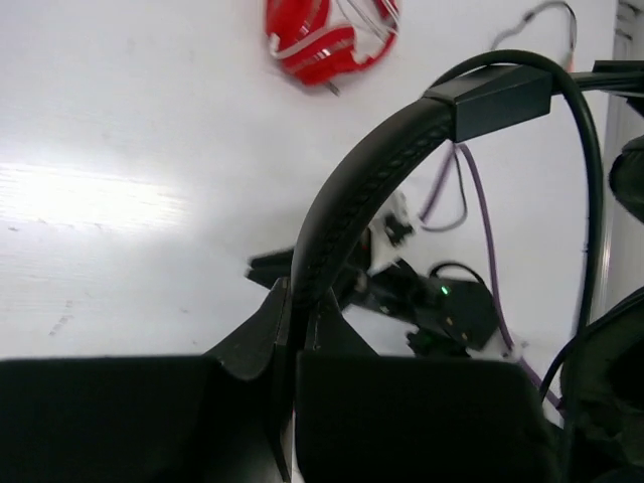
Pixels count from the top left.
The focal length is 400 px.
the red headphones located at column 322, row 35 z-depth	43.4 cm
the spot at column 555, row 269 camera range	68.7 cm
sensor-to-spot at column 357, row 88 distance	53.4 cm
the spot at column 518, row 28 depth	63.8 cm
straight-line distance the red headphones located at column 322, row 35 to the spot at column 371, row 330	37.7 cm
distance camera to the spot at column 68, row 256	41.4 cm
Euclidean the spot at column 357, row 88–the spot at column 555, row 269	46.8 cm
